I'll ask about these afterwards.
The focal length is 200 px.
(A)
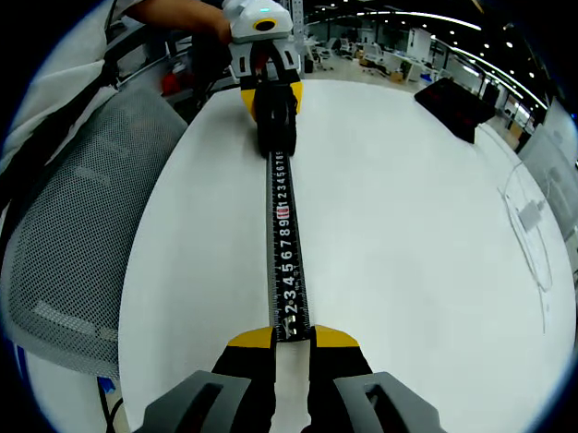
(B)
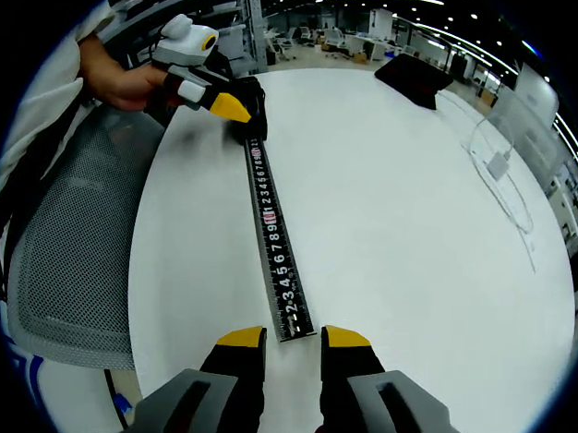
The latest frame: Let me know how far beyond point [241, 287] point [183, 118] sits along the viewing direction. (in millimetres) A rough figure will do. Point [183, 118] is farther by 178 millimetres.
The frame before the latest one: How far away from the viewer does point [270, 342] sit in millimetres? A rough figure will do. That's 80 millimetres.
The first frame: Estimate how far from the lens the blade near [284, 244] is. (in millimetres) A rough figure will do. 148 millimetres or so.
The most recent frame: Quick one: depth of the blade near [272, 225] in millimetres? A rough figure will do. Estimated at 171 millimetres.
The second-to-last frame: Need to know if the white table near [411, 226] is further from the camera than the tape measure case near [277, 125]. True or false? false
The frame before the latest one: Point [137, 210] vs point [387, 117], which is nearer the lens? Going with point [137, 210].
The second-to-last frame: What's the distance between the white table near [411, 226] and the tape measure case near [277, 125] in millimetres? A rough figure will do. 172 millimetres or so.
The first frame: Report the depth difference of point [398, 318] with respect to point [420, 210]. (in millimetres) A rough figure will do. Something like -58 millimetres.
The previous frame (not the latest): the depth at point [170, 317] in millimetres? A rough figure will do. 124 millimetres, roughly.
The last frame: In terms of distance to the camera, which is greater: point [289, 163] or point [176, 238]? Probably point [289, 163].
